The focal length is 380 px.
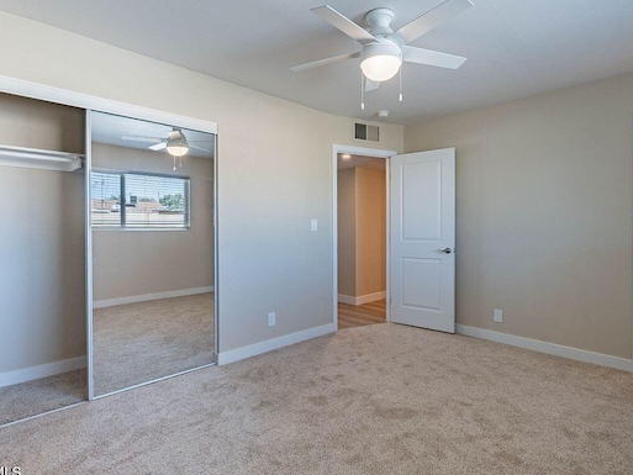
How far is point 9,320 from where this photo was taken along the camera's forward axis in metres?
3.03

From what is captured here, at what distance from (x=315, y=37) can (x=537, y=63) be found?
181 cm

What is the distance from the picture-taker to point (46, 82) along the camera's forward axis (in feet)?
8.32

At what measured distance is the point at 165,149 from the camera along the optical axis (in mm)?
3218

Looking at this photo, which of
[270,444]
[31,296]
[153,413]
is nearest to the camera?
[270,444]

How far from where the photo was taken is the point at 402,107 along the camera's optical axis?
411 centimetres

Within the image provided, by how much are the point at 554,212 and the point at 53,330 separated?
460 centimetres

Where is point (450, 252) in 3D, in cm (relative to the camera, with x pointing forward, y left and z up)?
(432, -154, -17)

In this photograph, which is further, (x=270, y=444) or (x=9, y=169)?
(x=9, y=169)

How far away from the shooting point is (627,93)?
317 cm

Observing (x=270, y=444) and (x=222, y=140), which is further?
(x=222, y=140)

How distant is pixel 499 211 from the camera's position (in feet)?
13.3

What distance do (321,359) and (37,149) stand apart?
114 inches

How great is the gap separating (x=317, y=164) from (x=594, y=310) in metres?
3.04

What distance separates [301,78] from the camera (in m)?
3.31

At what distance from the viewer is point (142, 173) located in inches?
122

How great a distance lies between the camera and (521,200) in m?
3.87

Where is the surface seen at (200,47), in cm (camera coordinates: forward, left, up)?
(280, 84, 139)

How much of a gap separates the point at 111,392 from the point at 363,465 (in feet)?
6.40

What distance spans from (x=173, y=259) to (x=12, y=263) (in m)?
1.15

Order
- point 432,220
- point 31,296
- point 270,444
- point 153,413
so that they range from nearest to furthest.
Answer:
point 270,444 < point 153,413 < point 31,296 < point 432,220

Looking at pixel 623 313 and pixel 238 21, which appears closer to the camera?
pixel 238 21

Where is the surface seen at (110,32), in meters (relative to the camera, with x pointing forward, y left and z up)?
(2.61, 1.39, 1.38)
